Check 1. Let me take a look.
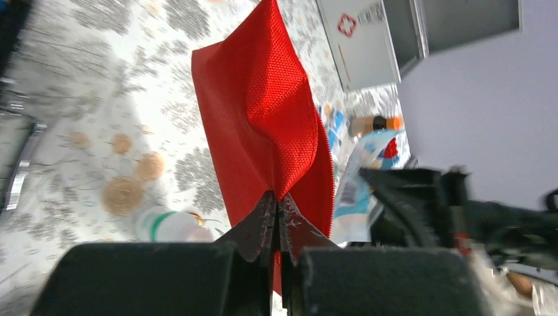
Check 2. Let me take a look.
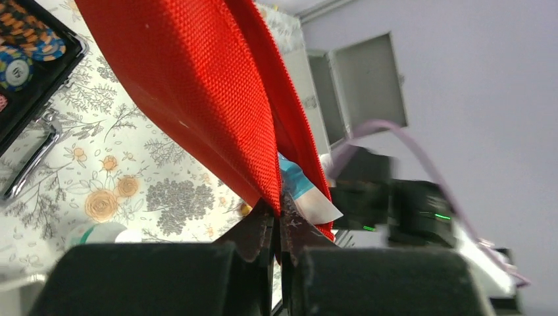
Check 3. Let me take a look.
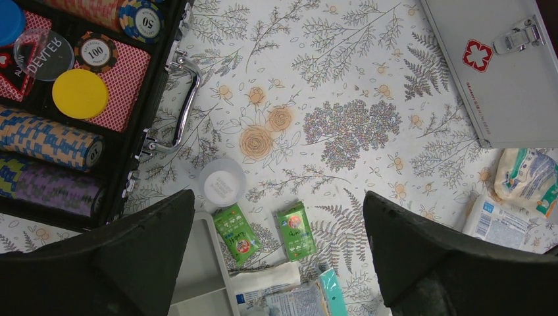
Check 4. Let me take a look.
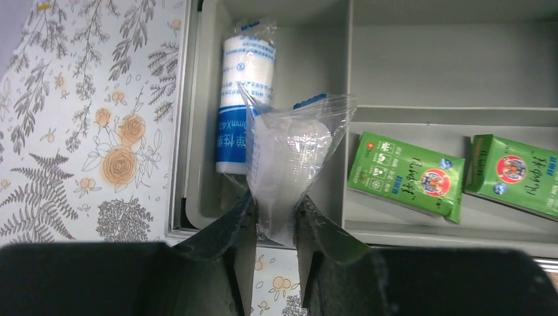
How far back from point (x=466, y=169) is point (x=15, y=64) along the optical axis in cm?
~16cm

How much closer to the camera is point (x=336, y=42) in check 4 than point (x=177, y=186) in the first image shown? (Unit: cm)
15cm

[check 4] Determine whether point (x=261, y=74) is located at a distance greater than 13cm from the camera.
yes

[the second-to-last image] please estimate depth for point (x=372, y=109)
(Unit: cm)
~36cm

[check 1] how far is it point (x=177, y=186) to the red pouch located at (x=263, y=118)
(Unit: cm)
~25cm

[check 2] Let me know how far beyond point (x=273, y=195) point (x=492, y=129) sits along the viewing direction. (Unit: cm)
~63cm

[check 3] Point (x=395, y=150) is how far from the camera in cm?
~37cm

